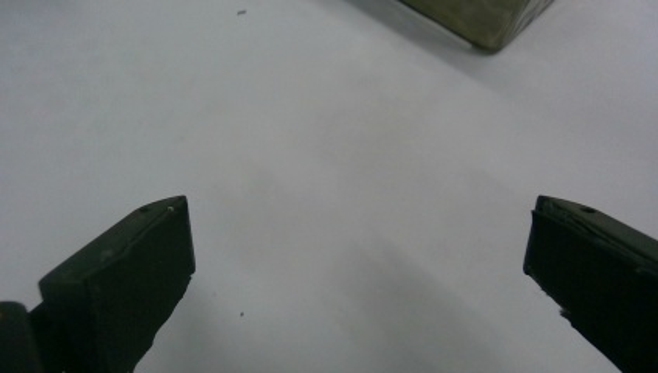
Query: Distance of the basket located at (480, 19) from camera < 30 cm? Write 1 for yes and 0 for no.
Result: 1
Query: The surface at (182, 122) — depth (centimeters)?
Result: 17.6
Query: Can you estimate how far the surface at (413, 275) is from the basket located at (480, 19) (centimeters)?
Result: 13.9
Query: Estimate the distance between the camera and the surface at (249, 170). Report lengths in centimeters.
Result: 16.3
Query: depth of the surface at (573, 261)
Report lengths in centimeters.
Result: 7.3
